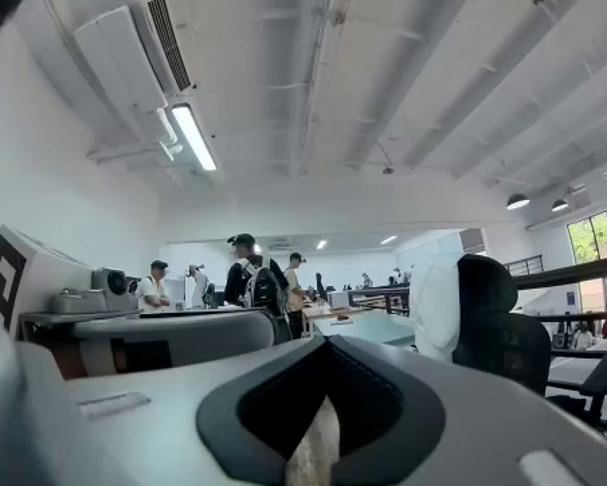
[INFO] the clothing at (441, 302) depth from viewpoint: 0.4 meters.
[INFO] distance between the point at (238, 116) and the point at (254, 74): 0.7 meters.
